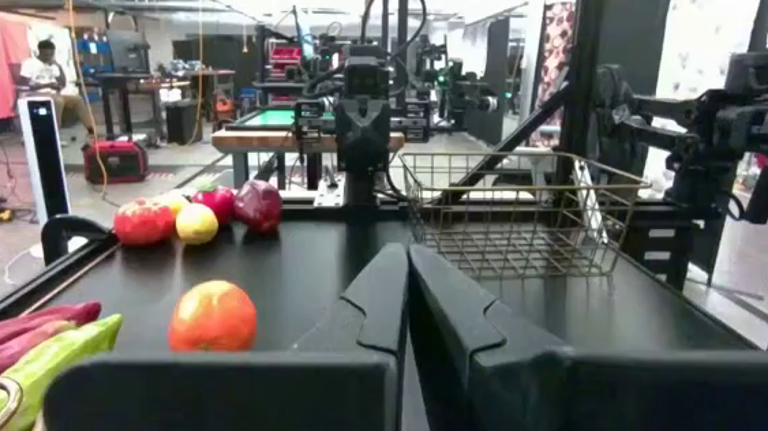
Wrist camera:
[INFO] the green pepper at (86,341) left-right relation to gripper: Left
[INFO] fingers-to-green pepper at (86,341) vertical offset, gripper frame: Down by 17.3cm
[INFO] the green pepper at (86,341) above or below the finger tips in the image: Below
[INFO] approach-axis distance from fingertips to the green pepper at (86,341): 18.4cm
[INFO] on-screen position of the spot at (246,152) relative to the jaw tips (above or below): Above
